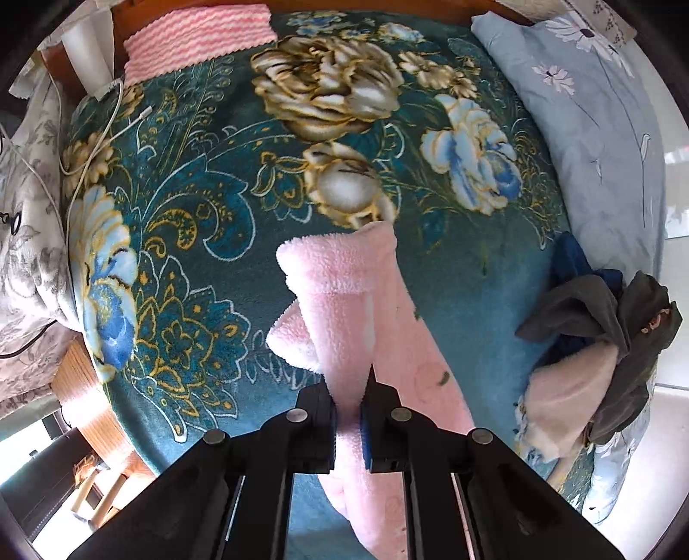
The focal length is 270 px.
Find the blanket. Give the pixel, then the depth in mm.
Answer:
(193,206), 219 mm

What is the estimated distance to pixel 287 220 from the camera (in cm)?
24.6

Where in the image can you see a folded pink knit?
(198,38)

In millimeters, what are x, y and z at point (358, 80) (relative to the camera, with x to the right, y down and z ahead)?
(20, -282, 260)

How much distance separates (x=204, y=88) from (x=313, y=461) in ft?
1.203

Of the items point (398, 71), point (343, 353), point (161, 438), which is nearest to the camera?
point (343, 353)

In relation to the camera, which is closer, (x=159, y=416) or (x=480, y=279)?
(x=159, y=416)

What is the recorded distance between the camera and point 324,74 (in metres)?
0.249

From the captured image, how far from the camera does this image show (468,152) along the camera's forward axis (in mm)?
301

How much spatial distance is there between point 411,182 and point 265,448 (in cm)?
29.8

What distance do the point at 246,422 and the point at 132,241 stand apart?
8.51 inches

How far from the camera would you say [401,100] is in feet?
0.906

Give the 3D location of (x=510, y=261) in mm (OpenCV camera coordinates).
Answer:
(232, -47, 311)

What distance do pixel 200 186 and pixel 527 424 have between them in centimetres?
56.4

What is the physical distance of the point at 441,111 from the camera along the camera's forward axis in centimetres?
29.1

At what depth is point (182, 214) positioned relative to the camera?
0.215 m

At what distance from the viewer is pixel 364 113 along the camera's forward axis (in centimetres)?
26.5

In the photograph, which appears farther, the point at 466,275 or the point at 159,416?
the point at 466,275

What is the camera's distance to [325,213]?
0.838 feet

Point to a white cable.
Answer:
[90,159]
